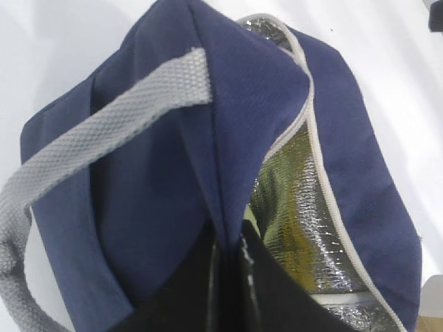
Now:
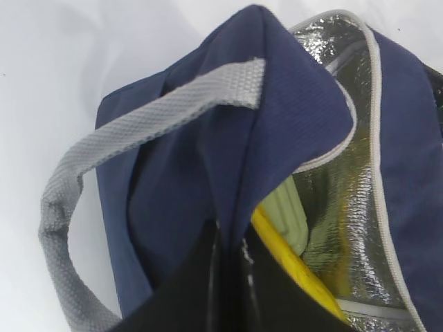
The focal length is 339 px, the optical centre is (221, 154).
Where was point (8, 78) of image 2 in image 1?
out of view
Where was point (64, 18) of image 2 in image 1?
out of view
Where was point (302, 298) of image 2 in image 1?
on the gripper
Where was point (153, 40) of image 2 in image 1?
[50, 58]
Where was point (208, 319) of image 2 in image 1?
on the gripper
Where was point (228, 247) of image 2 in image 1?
on the gripper
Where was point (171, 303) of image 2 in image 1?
on the gripper
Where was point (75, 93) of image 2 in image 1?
out of view
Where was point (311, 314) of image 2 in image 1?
on the gripper
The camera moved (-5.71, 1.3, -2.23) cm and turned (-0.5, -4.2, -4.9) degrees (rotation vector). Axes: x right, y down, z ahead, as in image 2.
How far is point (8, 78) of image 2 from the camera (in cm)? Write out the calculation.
Match in image 1: out of view, so can't triangulate
Depth by eye ≈ 28.9 cm
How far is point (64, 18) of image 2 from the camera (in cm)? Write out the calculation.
Match in image 1: out of view, so can't triangulate
Depth by eye ≈ 31.9 cm
